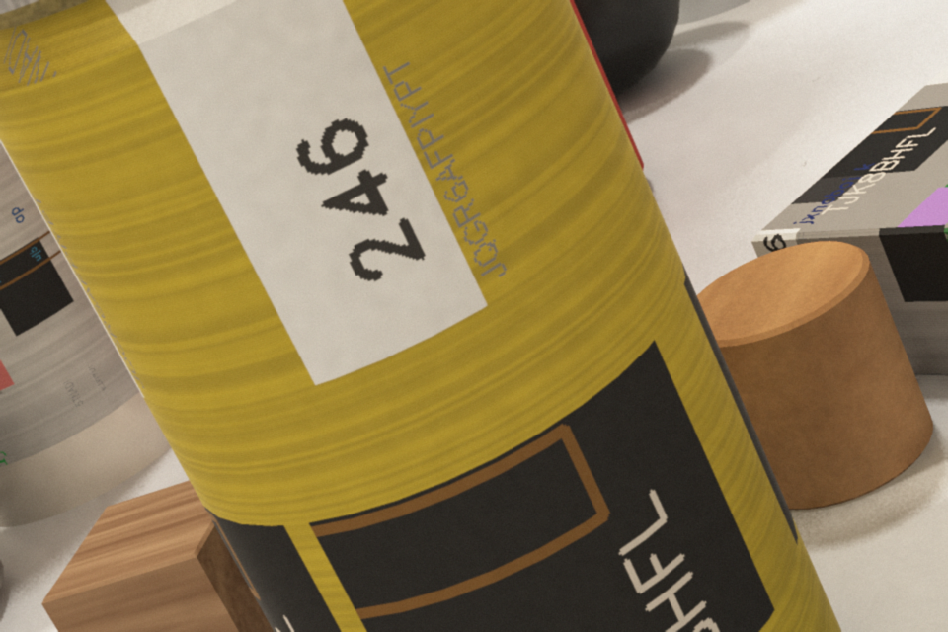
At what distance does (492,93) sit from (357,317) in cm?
2.6

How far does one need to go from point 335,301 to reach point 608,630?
0.048 metres

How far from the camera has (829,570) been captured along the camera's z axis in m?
0.262

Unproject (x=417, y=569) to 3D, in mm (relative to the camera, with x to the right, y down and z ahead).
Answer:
(-6, 27, 198)

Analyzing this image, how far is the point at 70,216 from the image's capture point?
19.3 cm

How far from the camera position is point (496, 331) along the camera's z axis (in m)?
0.190

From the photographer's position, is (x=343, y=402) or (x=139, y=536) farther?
(x=139, y=536)

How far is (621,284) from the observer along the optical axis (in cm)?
19.9

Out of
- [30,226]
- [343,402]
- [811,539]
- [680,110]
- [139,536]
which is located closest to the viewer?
[343,402]

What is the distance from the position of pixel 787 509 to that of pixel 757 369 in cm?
4.4

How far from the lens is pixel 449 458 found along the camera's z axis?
0.192m

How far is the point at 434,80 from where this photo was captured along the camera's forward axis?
0.602 ft

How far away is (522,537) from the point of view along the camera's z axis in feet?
0.644

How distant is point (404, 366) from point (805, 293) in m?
0.101

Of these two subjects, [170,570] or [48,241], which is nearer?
[170,570]

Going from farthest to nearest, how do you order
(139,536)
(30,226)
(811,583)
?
(30,226), (139,536), (811,583)

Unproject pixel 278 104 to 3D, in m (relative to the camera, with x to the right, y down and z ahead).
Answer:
(-0.019, -0.020, 0.179)

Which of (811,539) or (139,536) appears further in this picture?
(139,536)

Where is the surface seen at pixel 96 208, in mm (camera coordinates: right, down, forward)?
(-38, -11, 189)

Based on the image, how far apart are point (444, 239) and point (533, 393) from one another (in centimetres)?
1.9

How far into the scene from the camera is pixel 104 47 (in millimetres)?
179

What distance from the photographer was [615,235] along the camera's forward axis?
20.0 cm
